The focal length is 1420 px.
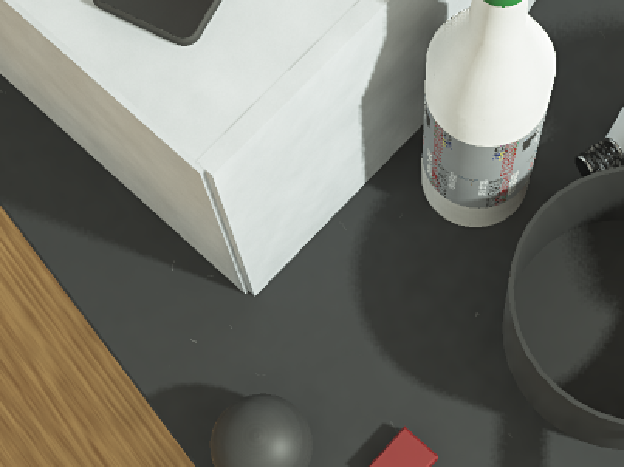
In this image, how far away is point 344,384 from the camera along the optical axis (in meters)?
0.966

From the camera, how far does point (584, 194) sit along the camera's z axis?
3.035 ft

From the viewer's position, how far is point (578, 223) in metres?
0.979

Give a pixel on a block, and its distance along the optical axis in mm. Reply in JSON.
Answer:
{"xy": [403, 463], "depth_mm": 931}

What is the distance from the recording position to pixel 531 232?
910mm

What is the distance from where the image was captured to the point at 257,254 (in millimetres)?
929

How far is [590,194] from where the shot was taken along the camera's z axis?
0.930m
